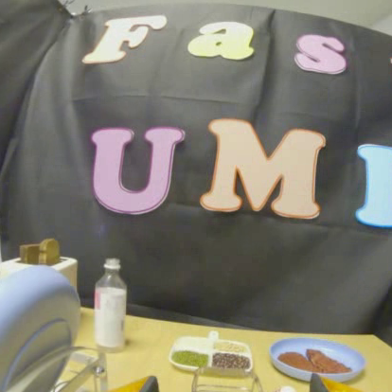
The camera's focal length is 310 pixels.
The small bottle at pixel (110, 305) has a depth from the camera of 0.524 meters.
Compared with the surface at (158, 377), the surface at (254, 208) is farther from the lens by 0.503 meters.
The camera is separated from the surface at (277, 112) by 0.972 meters.
The surface at (288, 248) has a depth from the camera of 0.895 meters.
The distance from the camera to the surface at (171, 165) is 0.974 meters.
As the crow flies, the surface at (254, 208) to the small bottle at pixel (110, 305) is 0.557 meters.
A straight line from the surface at (171, 165) to the surface at (288, 248) would be 0.466 meters long.
